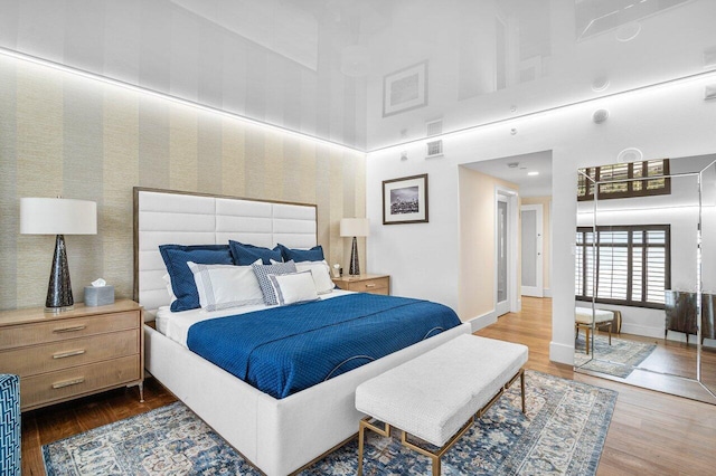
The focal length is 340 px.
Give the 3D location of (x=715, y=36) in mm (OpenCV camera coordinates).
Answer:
(2333, -1318, 2232)

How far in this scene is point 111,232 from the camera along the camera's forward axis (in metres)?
2.92

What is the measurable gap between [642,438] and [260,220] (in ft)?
12.0

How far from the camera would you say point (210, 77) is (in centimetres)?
288

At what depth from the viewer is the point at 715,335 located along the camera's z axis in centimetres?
274

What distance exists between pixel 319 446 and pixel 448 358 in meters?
0.91

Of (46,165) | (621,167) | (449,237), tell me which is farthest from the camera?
(449,237)

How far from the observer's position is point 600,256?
3266 mm

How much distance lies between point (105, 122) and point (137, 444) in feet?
8.29

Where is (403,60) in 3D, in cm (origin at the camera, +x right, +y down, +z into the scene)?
(34, -131, 253)

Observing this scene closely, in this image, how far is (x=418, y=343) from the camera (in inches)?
97.6

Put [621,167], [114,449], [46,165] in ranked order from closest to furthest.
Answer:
[114,449], [46,165], [621,167]

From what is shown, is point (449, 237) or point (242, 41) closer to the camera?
point (242, 41)

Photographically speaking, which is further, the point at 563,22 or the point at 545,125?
the point at 545,125

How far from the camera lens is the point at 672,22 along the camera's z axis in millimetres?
2066

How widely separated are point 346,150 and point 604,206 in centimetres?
320

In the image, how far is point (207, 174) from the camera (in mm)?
3535

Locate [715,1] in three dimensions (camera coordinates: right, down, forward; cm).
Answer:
(198, -131, 190)

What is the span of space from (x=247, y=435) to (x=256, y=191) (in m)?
2.73

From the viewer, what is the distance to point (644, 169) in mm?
3023

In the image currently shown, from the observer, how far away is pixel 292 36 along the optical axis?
2.24 metres

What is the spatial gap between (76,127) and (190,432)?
253cm

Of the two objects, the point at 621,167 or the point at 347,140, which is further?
the point at 347,140
